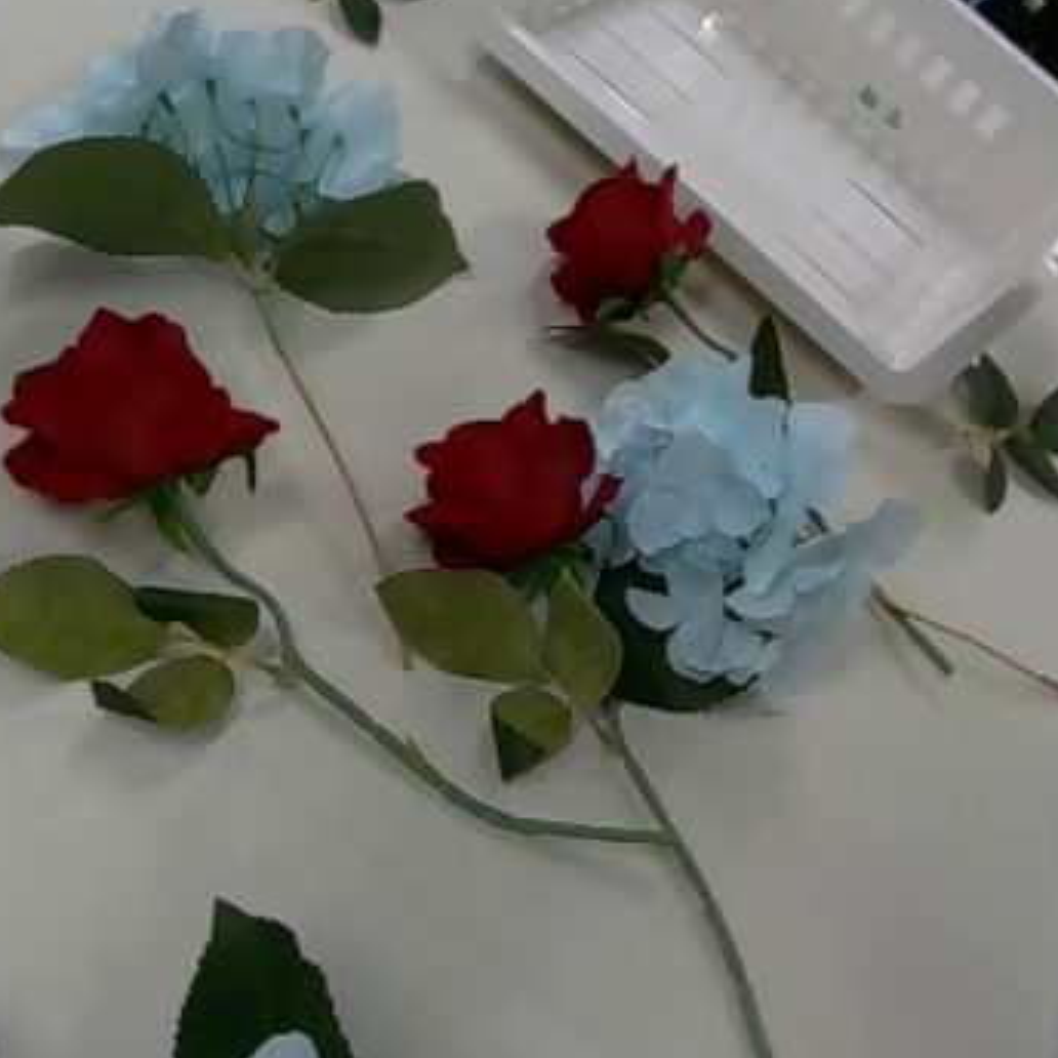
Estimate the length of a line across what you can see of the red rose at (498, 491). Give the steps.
Actual size: about 8.2 cm
Endpoints: (418, 527), (592, 449)
Apparent size = sqrt((592 - 418)^2 + (527 - 449)^2) = 191 px
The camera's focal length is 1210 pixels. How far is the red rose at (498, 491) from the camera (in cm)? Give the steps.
Distance from the camera = focal length * actual size / apparent size = 1210 * 8.2 / 191 = 51.9 cm
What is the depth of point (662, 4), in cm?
84.1
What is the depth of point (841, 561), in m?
0.500
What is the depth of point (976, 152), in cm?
83.2
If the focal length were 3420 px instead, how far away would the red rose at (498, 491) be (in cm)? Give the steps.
Distance from the camera = focal length * actual size / apparent size = 3420 * 8.2 / 191 = 146.8 cm
